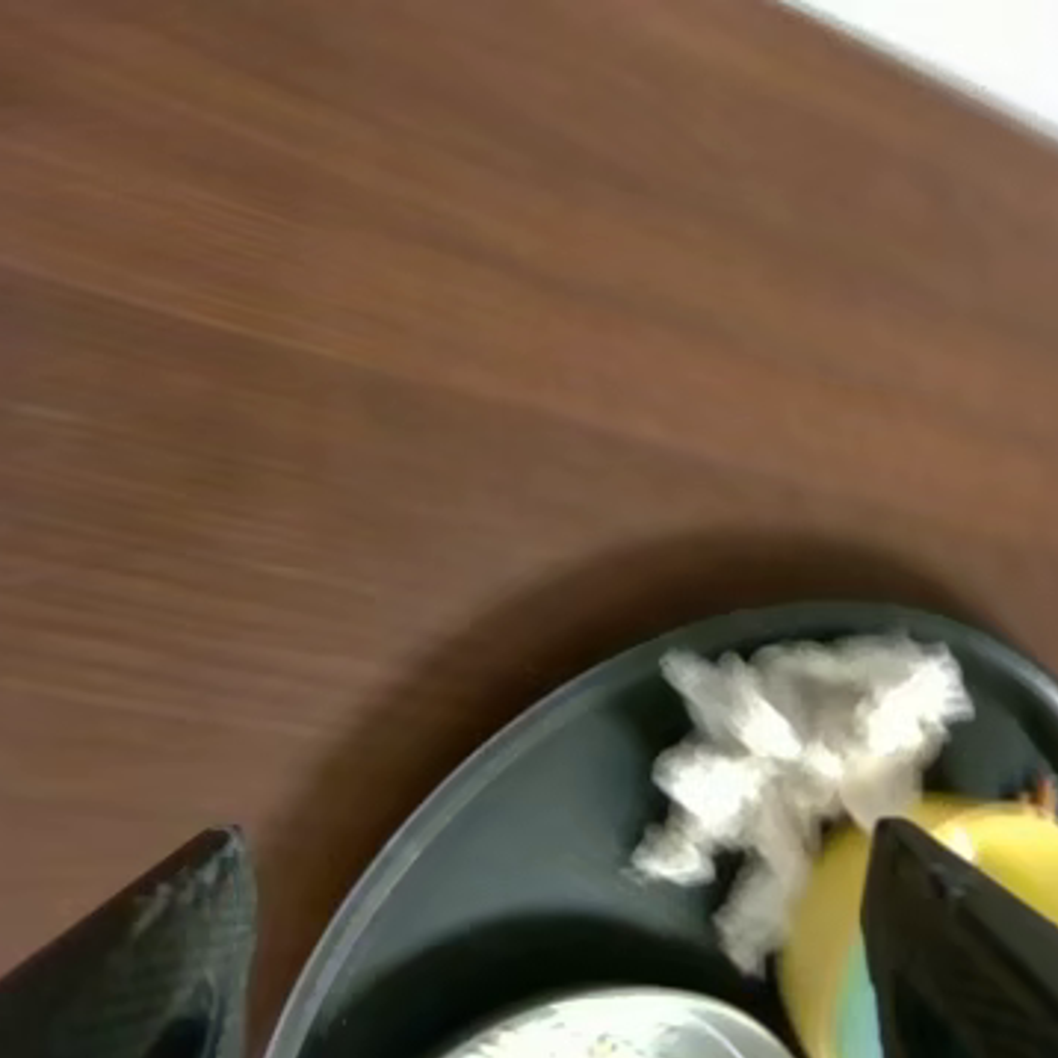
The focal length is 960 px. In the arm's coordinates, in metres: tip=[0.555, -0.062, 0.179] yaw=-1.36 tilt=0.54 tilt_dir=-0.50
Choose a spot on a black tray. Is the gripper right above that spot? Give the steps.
Black tray: pixel (495, 914)
Spot straight below the gripper: (321, 617)
Error right in the image ≈ 0.052 m
Error up in the image ≈ -0.094 m
Image right, in the arm's axes = (cos(yaw), sin(yaw)) = (cos(-1.36), sin(-1.36)) = (0.209, -0.978)
Image up, in the arm's axes = (-sin(yaw), cos(yaw)) = (0.978, 0.209)
Move = error right × image right + error up × image up = 0.052 × (0.209, -0.978) + (-0.094) × (0.978, 0.209) = (-0.081, -0.071) m
New position = tip + move = (0.555, -0.062) + (-0.081, -0.071) = (0.474, -0.133) m
Length of the move = √((-0.081)² + (-0.071)²) = 0.108 m
Lined up (within 0.02 m)? 0.108 ≥ 0.02, so no
